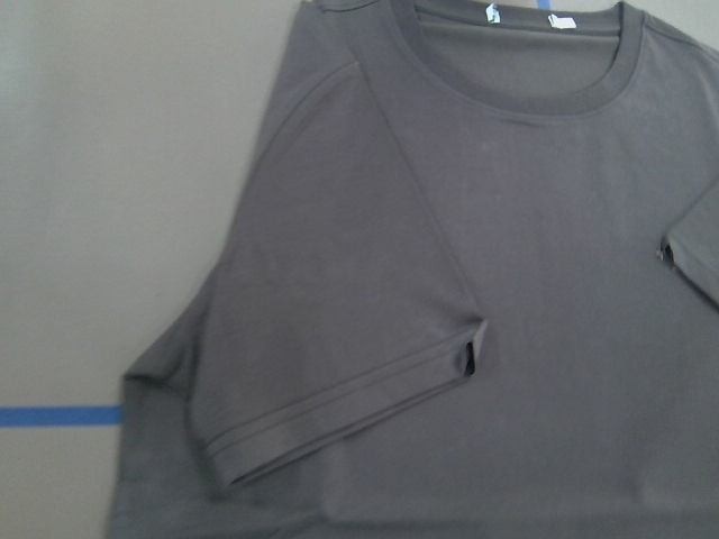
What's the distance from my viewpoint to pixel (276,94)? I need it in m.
Approx. 0.343m.

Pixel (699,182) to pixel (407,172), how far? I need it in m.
Approx. 0.207m.

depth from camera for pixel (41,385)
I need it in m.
Approx. 0.270m.

